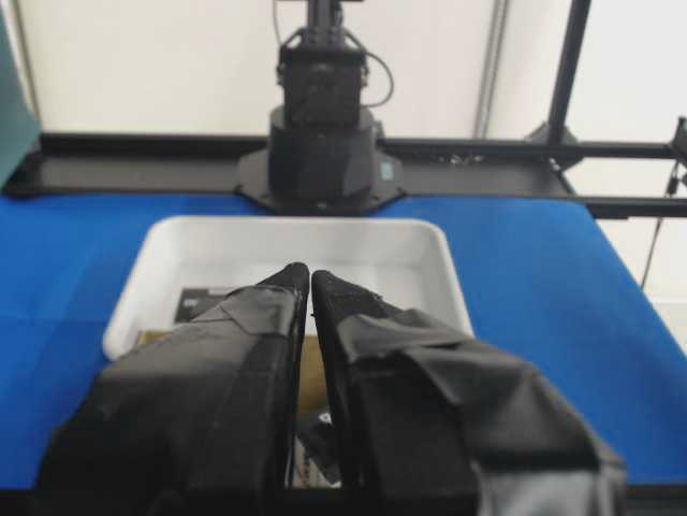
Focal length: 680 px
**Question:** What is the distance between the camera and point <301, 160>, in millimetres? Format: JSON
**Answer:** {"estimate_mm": 731}

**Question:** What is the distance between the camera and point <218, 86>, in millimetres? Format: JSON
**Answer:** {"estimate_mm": 1287}

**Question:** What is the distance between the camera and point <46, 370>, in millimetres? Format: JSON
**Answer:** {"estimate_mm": 530}

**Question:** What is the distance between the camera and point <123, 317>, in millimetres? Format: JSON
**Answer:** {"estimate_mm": 527}

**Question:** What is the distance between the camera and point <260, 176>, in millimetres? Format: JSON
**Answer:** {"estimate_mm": 804}

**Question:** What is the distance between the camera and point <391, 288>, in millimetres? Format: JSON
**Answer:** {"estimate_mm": 636}

